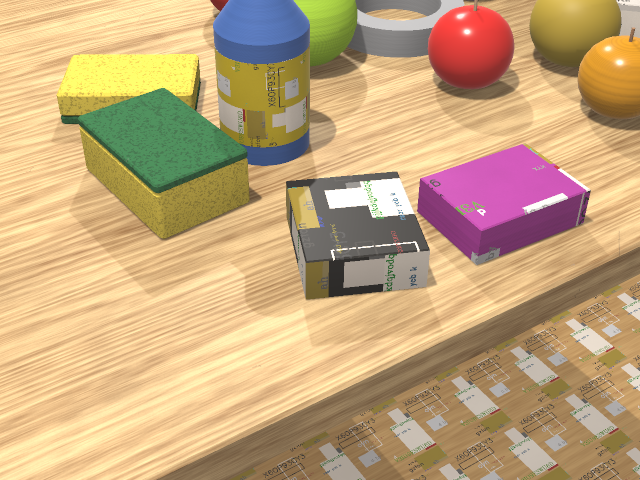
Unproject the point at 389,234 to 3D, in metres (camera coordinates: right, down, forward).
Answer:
(0.040, -0.003, 0.525)

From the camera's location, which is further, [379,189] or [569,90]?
[569,90]

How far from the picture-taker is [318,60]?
72.0 cm

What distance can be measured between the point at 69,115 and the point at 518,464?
117.5 cm

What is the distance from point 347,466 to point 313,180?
1116 millimetres

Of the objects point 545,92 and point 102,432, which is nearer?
point 102,432

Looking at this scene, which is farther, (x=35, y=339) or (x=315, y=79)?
(x=315, y=79)

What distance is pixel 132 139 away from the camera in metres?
0.579

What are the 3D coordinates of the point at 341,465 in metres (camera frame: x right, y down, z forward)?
(0.037, 0.391, 1.597)

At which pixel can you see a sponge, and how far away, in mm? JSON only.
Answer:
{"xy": [165, 161], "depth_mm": 560}

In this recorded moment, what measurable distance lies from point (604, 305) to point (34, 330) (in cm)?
161.4

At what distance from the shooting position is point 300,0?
69.0cm

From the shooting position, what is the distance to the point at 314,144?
25.71 inches

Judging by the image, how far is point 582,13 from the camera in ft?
2.301

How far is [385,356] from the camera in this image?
488 mm

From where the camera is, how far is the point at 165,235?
1.846ft

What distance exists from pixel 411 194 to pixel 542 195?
88 mm

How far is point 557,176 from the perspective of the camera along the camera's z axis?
22.64 inches
